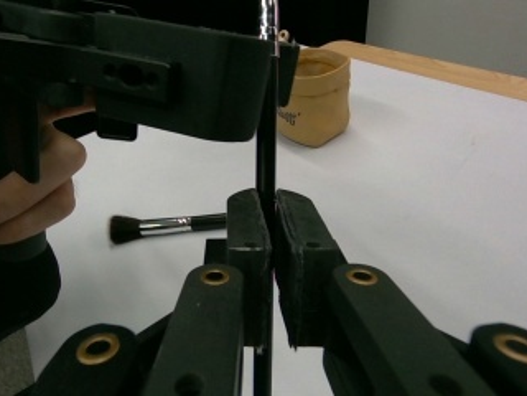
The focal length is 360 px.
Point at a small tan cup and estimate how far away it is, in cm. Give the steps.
Pixel: (315, 94)
Edges: (304, 144), (335, 51)
Size in pixels = sqrt((335 - 304)**2 + (144 - 51)**2) = 98 px
Actual size ~ 9.6 cm
Depth = focal length * actual size / size in pixels = 360 * 9.6 / 98 = 35.3 cm
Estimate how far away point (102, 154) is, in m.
0.441
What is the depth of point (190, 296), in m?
0.063
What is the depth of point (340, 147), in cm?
36.4
